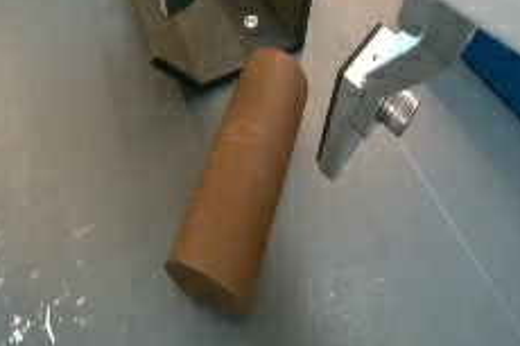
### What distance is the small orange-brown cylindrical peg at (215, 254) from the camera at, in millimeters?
approximately 145 millimeters

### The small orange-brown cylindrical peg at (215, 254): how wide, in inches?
approximately 1.5 inches

